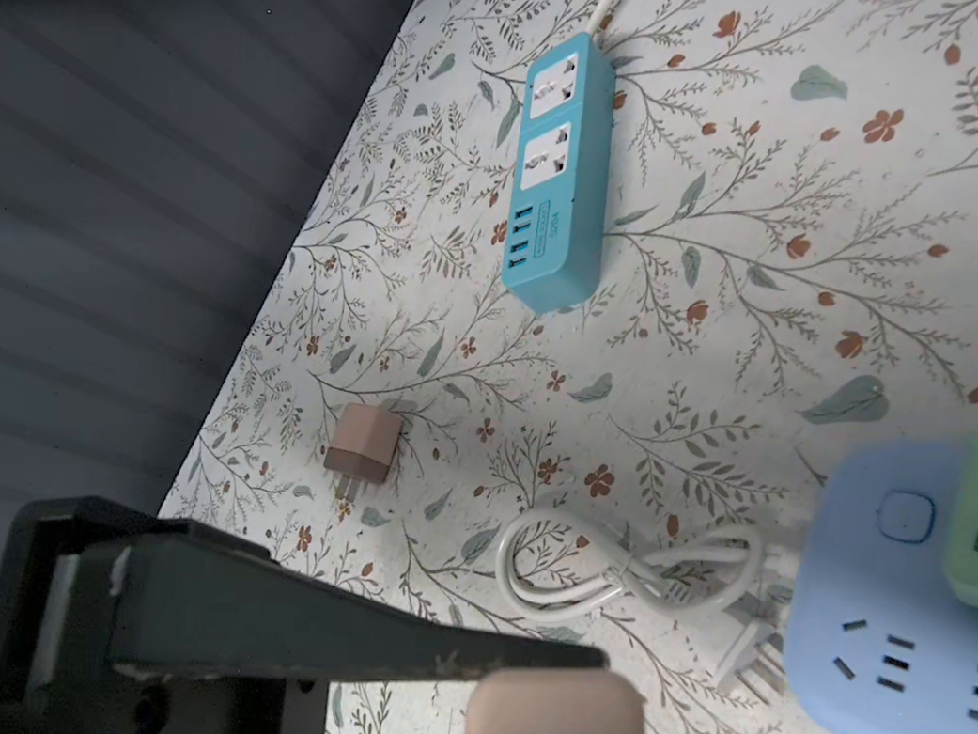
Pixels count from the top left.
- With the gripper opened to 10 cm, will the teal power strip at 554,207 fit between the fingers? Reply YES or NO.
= YES
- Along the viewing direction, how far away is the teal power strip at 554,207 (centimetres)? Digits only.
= 36
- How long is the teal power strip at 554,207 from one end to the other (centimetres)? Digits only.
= 17
